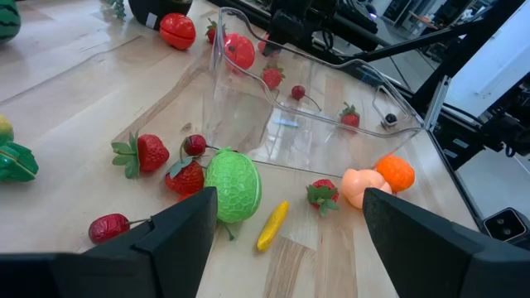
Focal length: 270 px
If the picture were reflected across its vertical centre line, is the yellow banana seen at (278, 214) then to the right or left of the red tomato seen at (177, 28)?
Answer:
left
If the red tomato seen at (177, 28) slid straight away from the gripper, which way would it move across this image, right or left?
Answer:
left
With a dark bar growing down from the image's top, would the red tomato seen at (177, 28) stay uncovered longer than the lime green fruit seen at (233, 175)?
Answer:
no
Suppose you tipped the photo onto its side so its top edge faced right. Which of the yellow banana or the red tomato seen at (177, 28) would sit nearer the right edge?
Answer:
the red tomato
